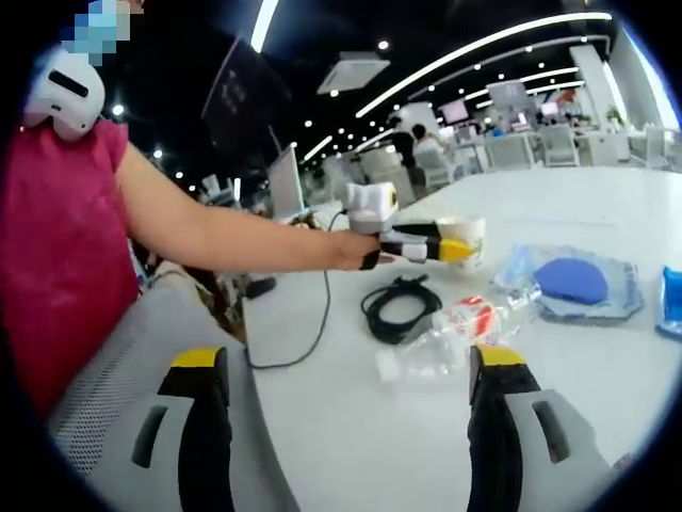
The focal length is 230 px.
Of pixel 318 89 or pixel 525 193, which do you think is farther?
pixel 318 89

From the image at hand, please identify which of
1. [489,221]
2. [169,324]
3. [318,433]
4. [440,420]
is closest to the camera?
[440,420]

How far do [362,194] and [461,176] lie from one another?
3.066 meters

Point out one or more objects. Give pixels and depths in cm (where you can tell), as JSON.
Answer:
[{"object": "paper cup", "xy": [472, 230], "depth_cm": 26.3}, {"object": "blue pouch", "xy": [575, 283]}, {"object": "plastic bottle", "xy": [453, 331], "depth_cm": 16.4}, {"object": "coiled black cable", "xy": [400, 306]}]

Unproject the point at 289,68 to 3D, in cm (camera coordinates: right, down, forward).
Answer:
(-77.7, -250.8, 228.7)

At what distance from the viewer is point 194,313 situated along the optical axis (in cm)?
30.6

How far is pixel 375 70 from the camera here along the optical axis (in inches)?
107.92

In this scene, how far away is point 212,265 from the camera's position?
267 mm

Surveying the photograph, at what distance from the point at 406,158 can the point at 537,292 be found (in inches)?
136.00

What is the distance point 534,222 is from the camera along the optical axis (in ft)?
1.121

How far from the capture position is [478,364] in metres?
0.075

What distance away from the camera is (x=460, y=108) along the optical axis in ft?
8.349

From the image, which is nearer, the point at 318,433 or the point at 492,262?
the point at 318,433

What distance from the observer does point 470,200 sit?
2.133 ft

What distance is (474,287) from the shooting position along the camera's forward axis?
10.78 inches

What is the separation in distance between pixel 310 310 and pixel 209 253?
8.39 inches

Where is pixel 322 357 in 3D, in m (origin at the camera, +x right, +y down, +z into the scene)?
(-0.031, 0.138, 0.271)

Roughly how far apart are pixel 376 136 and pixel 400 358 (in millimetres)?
5265
